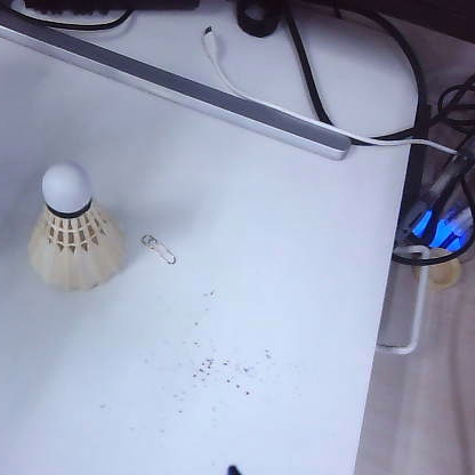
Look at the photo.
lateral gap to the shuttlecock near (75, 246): Left 5 cm.
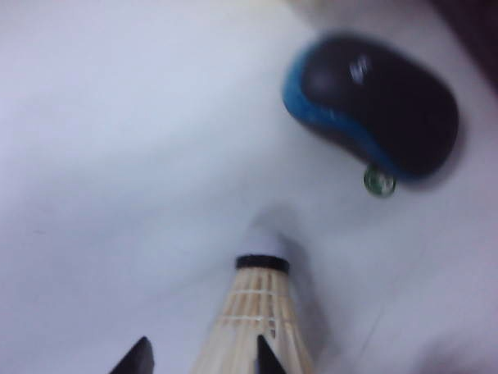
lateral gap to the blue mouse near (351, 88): Right 6 cm.
